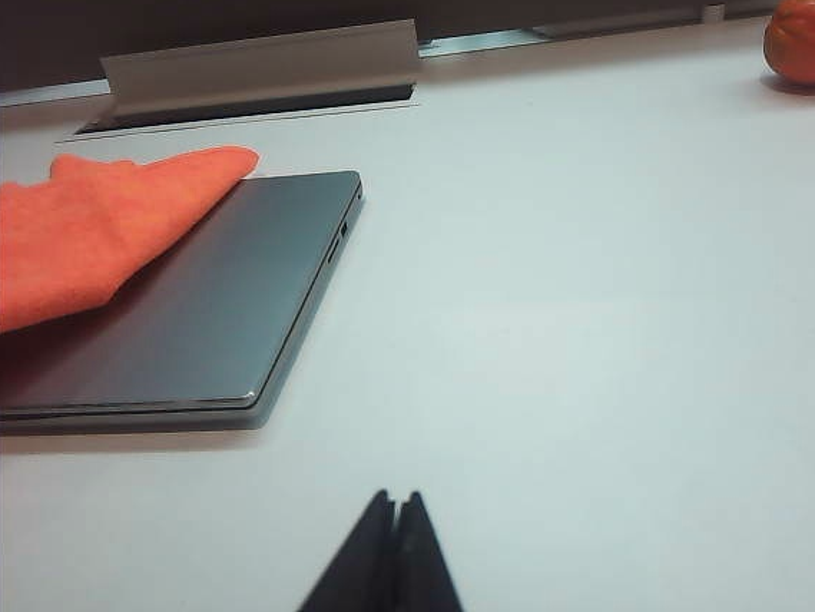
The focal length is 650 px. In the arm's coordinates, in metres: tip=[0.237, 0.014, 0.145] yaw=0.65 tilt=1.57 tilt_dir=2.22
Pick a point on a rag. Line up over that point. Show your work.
Rag: at (95, 225)
Where the gripper would land: below the image
Error right in the image ≈ -0.228 m
Error up in the image ≈ 0.280 m
Image right, in the arm's axes = (cos(yaw), sin(yaw)) = (cos(0.65), sin(0.65)) = (0.796, 0.605)
Image up, in the arm's axes = (-sin(yaw), cos(yaw)) = (-0.605, 0.796)
Move = error right × image right + error up × image up = -0.228 × (0.796, 0.605) + 0.280 × (-0.605, 0.796) = (-0.351, 0.085) m
Goal = tip + move = (0.237, 0.014) + (-0.351, 0.085) = (-0.114, 0.099) m
Length of the move = √((-0.351)² + 0.085²) = 0.361 m
Lined up already (within 0.02 m)? 0.361 ≥ 0.02, so no
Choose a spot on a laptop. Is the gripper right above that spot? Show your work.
Laptop: at (211, 297)
Where the gripper would land: below the image
Error right in the image ≈ -0.152 m
Error up in the image ≈ 0.238 m
Image right, in the arm's axes = (cos(yaw), sin(yaw)) = (cos(0.65), sin(0.65)) = (0.796, 0.605)
Image up, in the arm's axes = (-sin(yaw), cos(yaw)) = (-0.605, 0.796)
Move = error right × image right + error up × image up = -0.152 × (0.796, 0.605) + 0.238 × (-0.605, 0.796) = (-0.265, 0.097) m
Goal = tip + move = (0.237, 0.014) + (-0.265, 0.097) = (-0.028, 0.111) m
Length of the move = √((-0.265)² + 0.097²) = 0.282 m
Lined up (within 0.02 m)? 0.282 ≥ 0.02, so no
